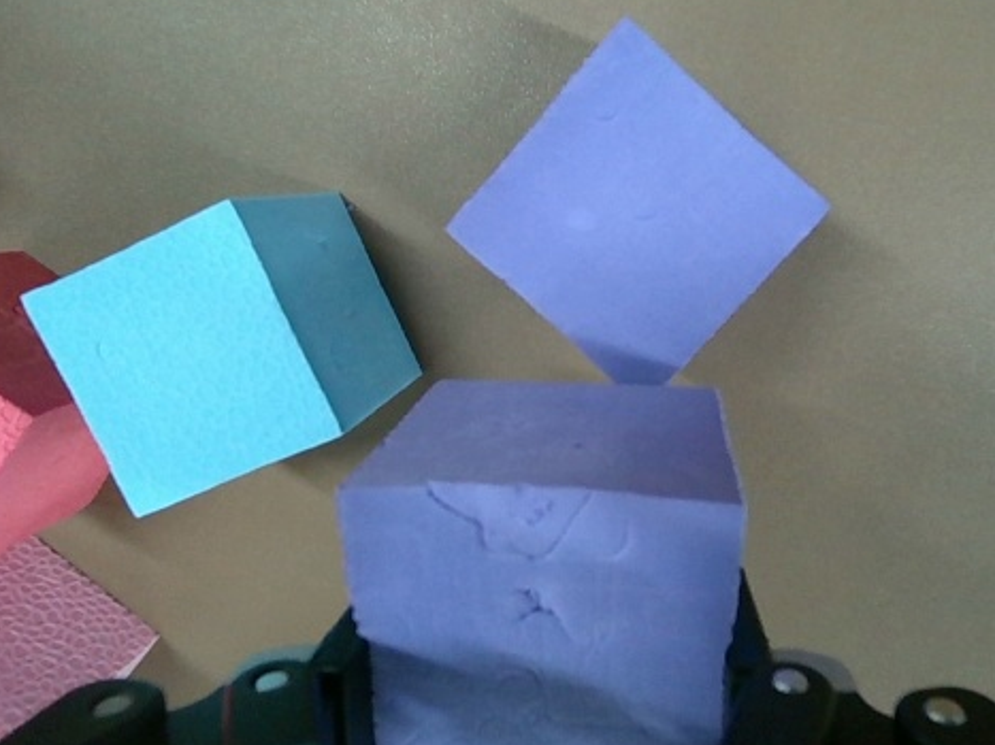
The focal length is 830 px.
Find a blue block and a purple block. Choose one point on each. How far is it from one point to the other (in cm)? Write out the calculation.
Blue block: pixel (231, 343), depth ≈ 19.0 cm
Purple block: pixel (638, 216), depth ≈ 17.8 cm
Offset in the image plane ≈ 9.8 cm
Depth offset = 19.0 - 17.8 = 1.2 cm
Total distance = √(offset in the image plane² + depth offset²) = √(9.8² + 1.2²) = 9.9 cm
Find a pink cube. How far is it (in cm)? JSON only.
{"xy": [22, 631], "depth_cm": 24.1}
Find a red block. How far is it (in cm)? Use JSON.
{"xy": [13, 462], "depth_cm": 20.3}
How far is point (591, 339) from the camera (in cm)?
18.4
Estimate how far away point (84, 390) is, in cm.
19.5
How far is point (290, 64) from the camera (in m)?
0.24
